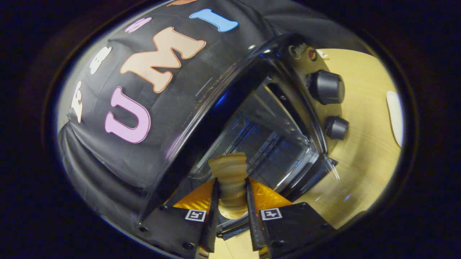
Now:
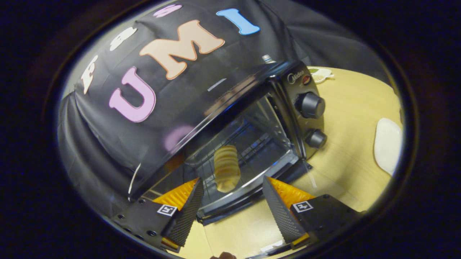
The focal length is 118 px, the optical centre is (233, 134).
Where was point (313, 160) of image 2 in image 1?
[335, 153]
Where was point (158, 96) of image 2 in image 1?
[151, 112]
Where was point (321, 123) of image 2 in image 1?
[339, 108]
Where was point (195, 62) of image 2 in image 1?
[180, 69]
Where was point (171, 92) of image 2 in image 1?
[163, 105]
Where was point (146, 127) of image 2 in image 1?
[147, 146]
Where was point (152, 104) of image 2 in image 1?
[148, 122]
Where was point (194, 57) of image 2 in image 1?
[178, 64]
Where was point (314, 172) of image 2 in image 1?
[339, 166]
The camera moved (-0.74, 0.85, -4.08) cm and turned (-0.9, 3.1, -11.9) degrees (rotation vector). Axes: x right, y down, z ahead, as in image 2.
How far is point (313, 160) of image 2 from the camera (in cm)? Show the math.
Same point in image 1: (335, 153)
Lens distortion: too large to triangulate
Depth ~ 19.5 cm
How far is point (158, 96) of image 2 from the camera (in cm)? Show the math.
Same point in image 1: (151, 112)
Lens distortion: too large to triangulate
Depth ~ 49.5 cm
